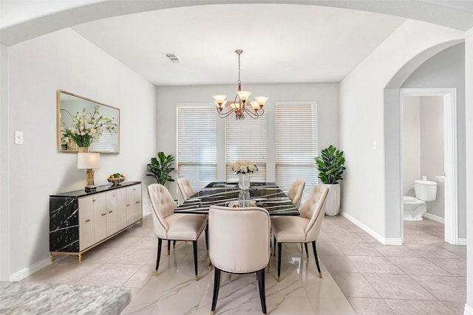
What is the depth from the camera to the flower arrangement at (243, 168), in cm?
280.3
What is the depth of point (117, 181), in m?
3.616
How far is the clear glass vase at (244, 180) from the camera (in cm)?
282.8
